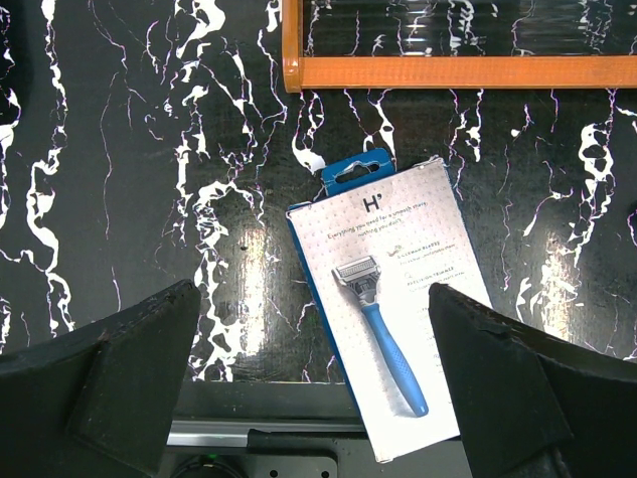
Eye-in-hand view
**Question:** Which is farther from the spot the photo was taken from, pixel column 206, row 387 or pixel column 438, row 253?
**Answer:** Pixel column 206, row 387

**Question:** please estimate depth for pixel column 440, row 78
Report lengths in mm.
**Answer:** Roughly 276 millimeters

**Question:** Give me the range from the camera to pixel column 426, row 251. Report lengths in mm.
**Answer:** Roughly 266 millimeters

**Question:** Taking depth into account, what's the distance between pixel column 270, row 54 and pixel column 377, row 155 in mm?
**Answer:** Roughly 116 millimeters

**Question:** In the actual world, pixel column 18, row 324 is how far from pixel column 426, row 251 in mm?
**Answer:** Roughly 326 millimeters

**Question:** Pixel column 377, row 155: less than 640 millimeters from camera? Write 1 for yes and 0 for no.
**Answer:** 1

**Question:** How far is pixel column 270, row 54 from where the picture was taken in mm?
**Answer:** Roughly 303 millimeters

